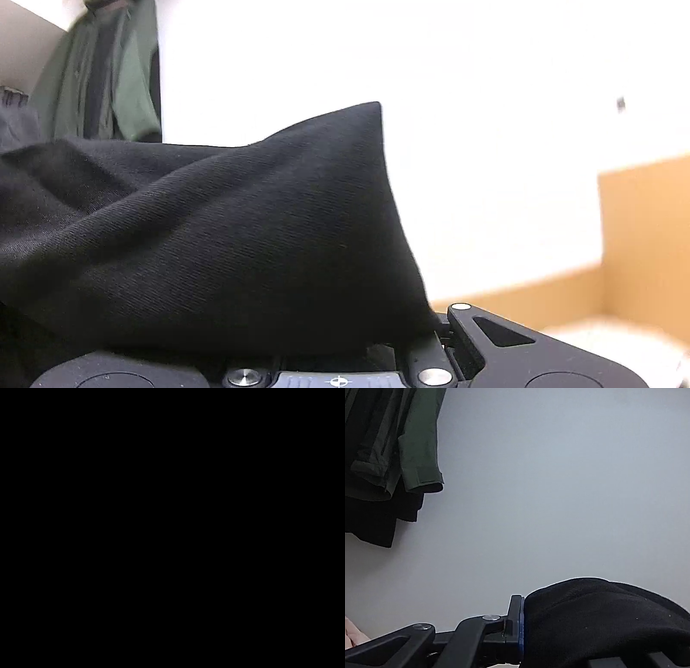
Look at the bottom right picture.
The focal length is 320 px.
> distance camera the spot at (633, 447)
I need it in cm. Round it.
117
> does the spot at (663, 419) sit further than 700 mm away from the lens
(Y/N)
Y
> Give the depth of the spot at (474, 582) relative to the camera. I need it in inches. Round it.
43
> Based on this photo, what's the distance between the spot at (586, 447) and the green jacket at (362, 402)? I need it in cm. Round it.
83
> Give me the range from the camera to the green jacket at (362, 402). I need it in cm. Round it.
93
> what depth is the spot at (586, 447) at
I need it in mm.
1170
